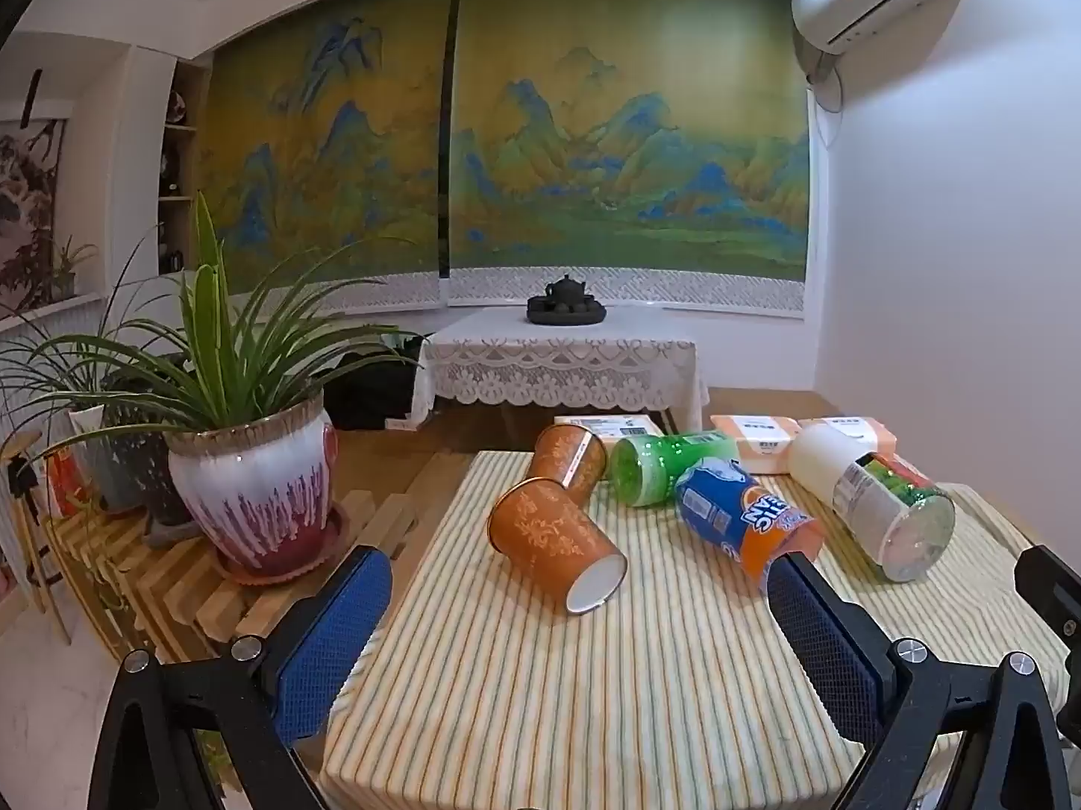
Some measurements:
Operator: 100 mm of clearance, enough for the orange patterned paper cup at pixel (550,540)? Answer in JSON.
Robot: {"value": true}
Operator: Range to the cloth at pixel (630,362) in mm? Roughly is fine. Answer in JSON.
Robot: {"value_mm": 1144}
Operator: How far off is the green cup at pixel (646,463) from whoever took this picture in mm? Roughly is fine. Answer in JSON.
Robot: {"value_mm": 401}
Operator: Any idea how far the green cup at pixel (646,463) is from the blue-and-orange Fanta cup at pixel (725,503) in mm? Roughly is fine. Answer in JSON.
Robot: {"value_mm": 88}
